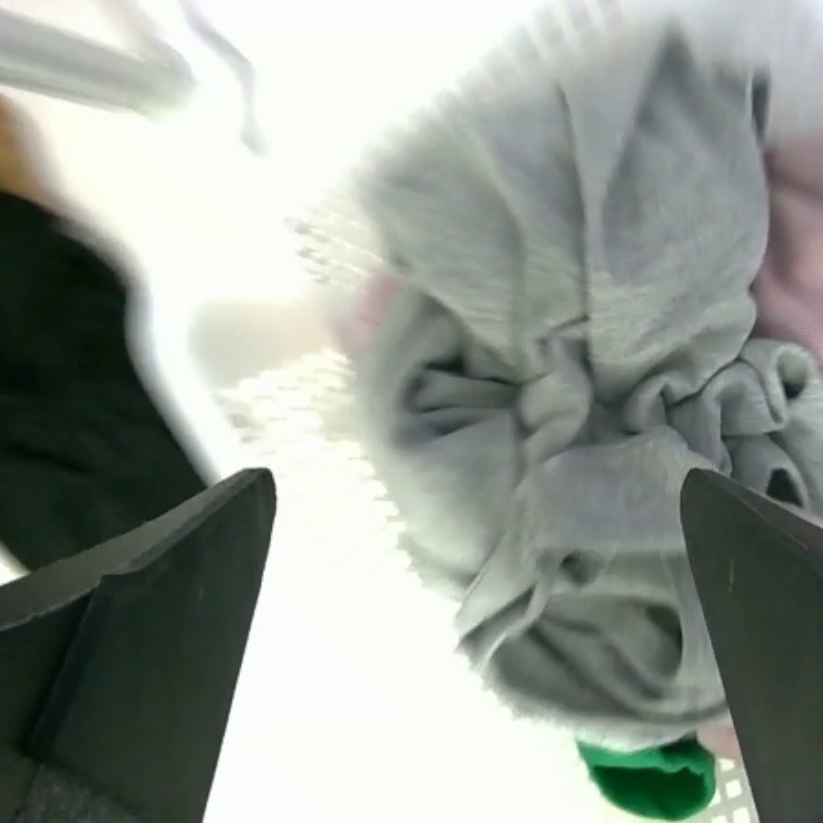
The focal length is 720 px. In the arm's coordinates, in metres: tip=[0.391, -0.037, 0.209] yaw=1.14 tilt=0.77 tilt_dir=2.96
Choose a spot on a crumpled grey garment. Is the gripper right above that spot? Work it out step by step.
Crumpled grey garment: pixel (624, 403)
Going straight down, the gripper lands at: (539, 420)
Gap right in the picture ≈ 0.026 m
Gap up in the picture ≈ 0.005 m
Picture right, in the arm's axes = (cos(yaw), sin(yaw)) = (cos(1.14), sin(1.14)) = (0.418, 0.909)
Picture up, in the arm's axes = (-sin(yaw), cos(yaw)) = (-0.909, 0.418)
Move = gap right × picture right + gap up × picture up = 0.026 × (0.418, 0.909) + 0.005 × (-0.909, 0.418) = (0.006, 0.026) m
New position = tip + move = (0.391, -0.037) + (0.006, 0.026) = (0.397, -0.011) m
Distance to move = √(0.006² + 0.026²) = 0.027 m
Lined up (within 0.02 m)? 0.027 ≥ 0.02, so no
